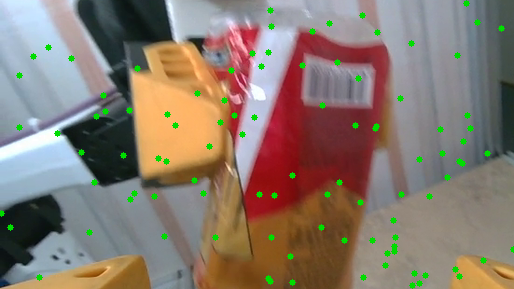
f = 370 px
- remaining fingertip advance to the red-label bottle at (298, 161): 1.9 centimetres
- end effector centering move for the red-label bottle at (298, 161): left by 0.0 centimetres and up by 2.2 centimetres
